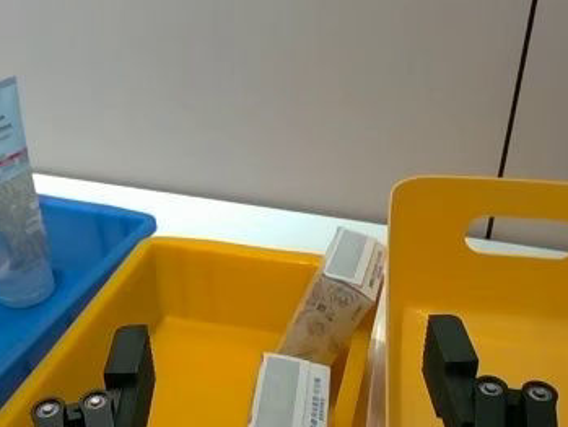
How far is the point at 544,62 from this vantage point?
494 millimetres

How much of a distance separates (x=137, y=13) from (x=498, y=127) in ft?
1.07

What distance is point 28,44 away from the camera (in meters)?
0.63

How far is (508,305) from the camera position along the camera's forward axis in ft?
1.52

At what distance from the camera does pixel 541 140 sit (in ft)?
1.71

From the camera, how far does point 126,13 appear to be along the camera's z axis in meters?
0.58

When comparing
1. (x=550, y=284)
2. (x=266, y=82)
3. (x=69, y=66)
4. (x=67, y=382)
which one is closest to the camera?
(x=67, y=382)

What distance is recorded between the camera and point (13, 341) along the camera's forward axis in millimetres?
449

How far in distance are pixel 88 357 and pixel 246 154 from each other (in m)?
0.29

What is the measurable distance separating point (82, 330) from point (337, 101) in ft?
0.99

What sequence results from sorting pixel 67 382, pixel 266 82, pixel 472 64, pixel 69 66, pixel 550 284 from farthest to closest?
pixel 69 66, pixel 266 82, pixel 472 64, pixel 550 284, pixel 67 382

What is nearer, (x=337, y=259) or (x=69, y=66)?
(x=337, y=259)

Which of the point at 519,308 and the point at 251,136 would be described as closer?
the point at 519,308

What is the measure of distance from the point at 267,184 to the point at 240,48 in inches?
5.20

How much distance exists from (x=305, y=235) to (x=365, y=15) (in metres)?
0.20

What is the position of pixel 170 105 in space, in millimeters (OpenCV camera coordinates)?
(-109, -102, 616)

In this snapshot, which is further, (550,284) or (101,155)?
(101,155)

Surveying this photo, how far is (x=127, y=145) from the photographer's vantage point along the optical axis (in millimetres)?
655

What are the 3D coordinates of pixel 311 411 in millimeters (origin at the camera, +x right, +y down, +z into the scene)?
(12, 84, 266)

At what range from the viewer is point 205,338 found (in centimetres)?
45.8

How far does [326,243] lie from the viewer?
0.58 m

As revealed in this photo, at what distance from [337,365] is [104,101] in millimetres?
387

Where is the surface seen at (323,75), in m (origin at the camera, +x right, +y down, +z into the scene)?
(0.033, -0.115, 0.555)
